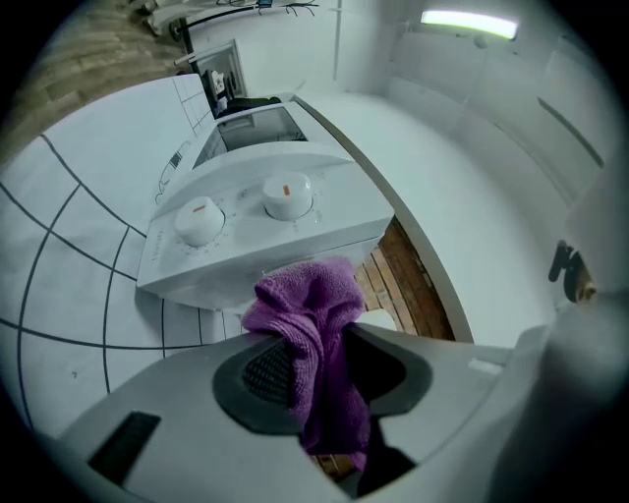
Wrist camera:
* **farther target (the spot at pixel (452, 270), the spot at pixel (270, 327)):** spot at pixel (452, 270)
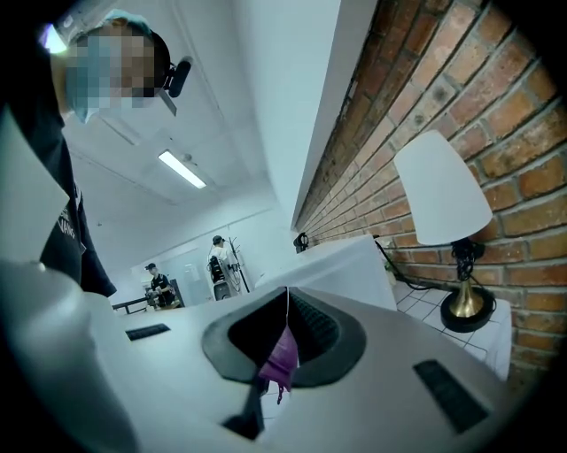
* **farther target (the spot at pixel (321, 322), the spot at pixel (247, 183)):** spot at pixel (247, 183)
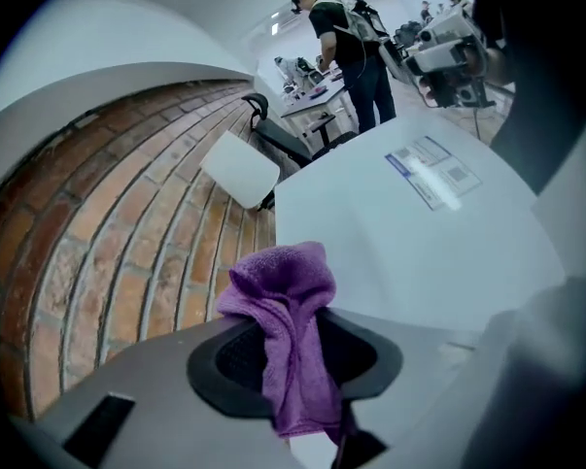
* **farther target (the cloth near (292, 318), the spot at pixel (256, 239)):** spot at pixel (256, 239)
